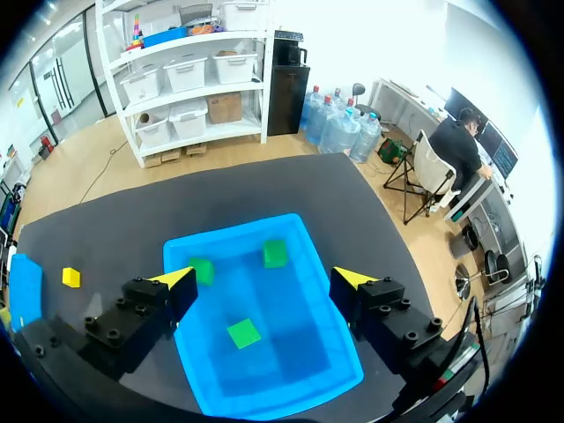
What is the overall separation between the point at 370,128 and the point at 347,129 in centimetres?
22.1

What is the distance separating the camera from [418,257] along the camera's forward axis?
1.029 m

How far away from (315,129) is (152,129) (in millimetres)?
1352

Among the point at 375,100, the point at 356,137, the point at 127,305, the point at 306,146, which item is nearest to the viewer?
the point at 127,305

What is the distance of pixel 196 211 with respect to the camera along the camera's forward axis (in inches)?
12.03

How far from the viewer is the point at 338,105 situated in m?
1.359

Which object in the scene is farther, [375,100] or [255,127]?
[375,100]

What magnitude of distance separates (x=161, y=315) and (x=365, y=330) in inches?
4.00

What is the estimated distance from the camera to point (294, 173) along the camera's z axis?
1.230 feet

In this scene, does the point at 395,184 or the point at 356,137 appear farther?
the point at 395,184

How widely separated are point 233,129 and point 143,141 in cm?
77.1

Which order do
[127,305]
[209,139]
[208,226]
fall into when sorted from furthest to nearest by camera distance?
[209,139], [208,226], [127,305]

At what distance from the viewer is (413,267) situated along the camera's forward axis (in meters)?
0.264

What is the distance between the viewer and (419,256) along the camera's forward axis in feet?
3.400

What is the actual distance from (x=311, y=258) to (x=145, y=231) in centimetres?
27.6

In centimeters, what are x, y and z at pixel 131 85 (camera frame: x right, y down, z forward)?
(-95.2, -82.9, 79.9)

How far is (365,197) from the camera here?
13.81 inches

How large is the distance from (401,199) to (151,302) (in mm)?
1728

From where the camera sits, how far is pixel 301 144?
1.619 metres

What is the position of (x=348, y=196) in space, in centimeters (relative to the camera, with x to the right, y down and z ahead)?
(15.5, -1.8, 34.9)

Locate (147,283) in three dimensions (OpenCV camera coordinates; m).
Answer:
(-0.066, 0.042, 0.078)

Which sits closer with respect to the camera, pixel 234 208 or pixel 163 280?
pixel 163 280

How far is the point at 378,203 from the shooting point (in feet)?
1.134
